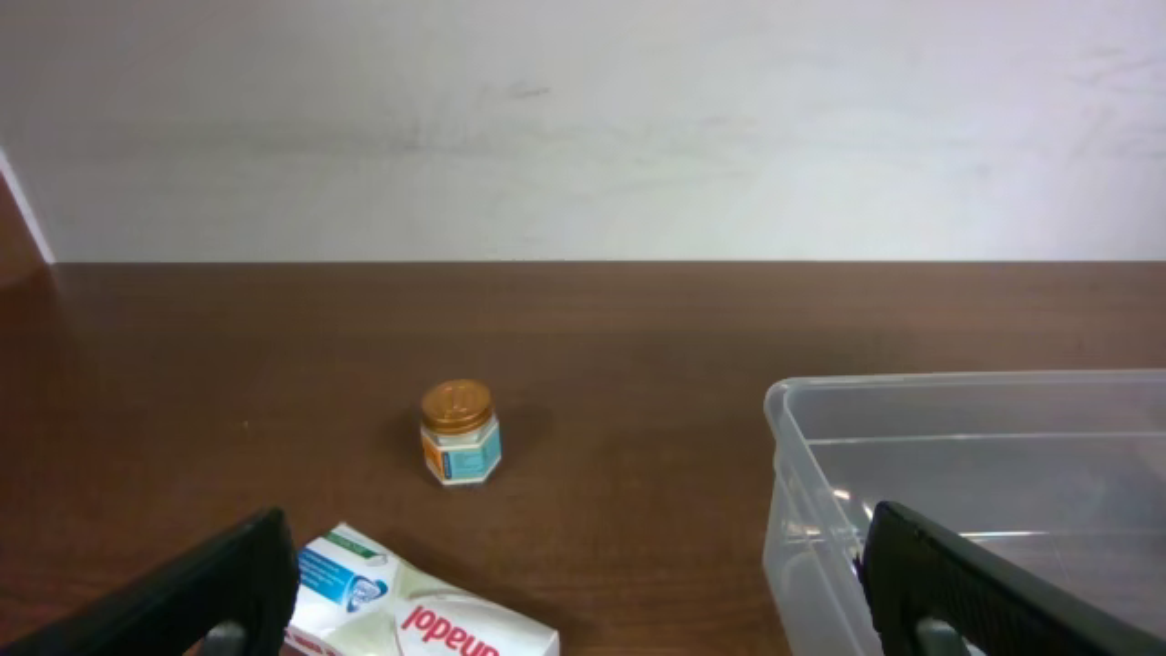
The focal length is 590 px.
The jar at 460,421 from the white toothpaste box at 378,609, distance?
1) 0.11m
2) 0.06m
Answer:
1
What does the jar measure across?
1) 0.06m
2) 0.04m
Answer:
2
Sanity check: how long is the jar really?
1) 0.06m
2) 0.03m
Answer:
1
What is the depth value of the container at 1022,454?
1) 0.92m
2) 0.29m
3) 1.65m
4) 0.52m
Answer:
2
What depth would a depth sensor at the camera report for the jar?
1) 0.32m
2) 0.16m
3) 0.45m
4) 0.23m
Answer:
1
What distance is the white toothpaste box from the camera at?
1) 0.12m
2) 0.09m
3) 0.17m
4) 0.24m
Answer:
4
